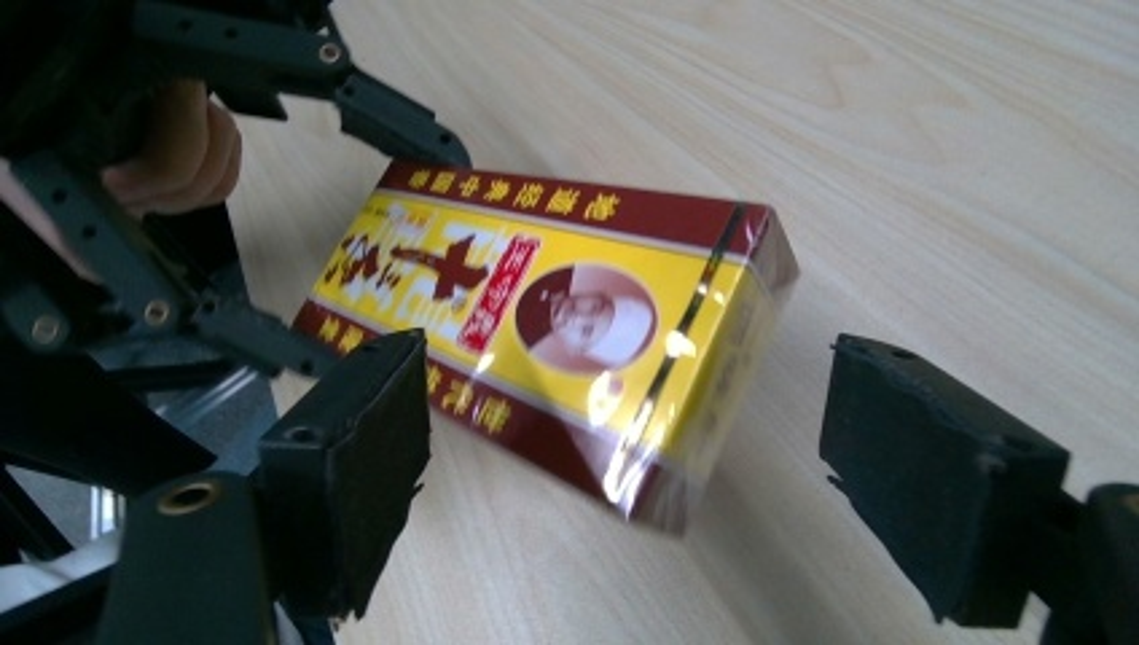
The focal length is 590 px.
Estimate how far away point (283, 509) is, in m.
0.066
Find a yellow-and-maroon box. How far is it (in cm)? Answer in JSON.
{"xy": [586, 291], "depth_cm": 11.5}
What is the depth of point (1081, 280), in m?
0.149
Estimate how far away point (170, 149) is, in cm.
17.7
